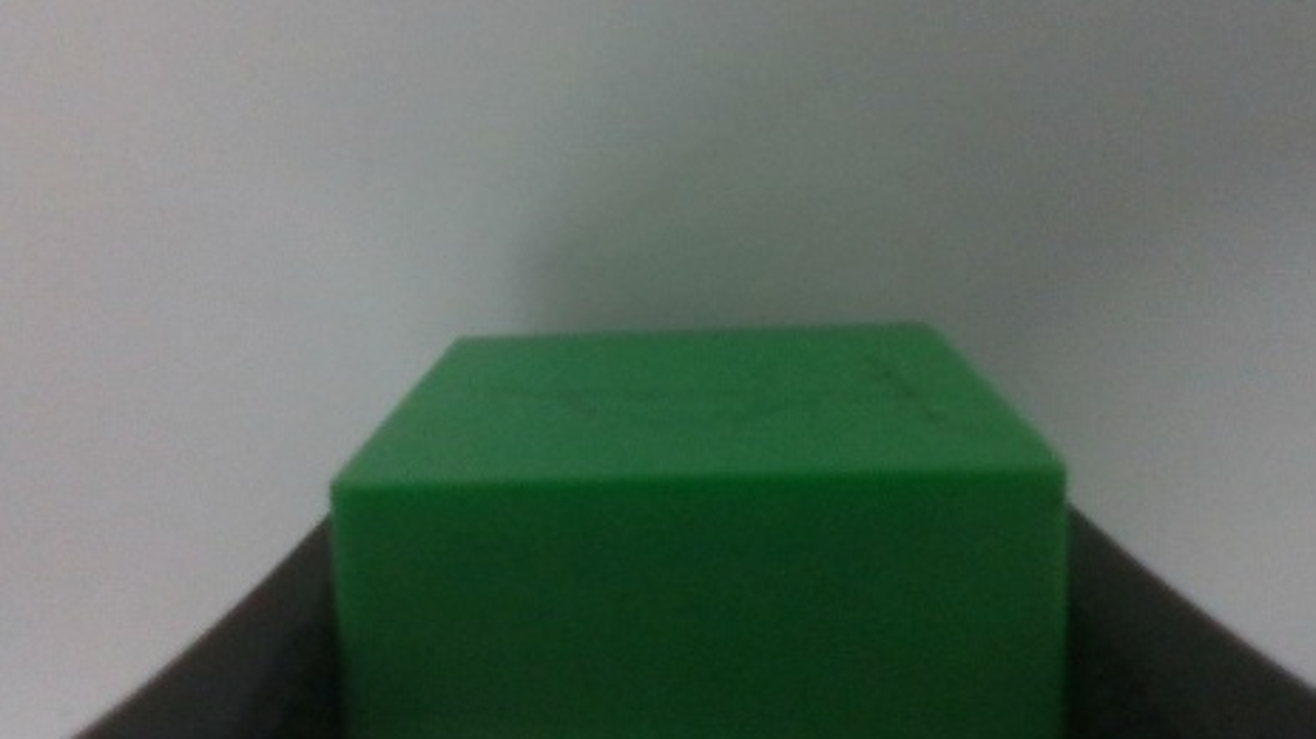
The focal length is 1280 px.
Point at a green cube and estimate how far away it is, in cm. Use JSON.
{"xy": [700, 535], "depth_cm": 9.4}
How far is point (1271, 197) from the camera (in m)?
0.154
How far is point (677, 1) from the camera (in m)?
0.151
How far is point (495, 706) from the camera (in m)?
0.095
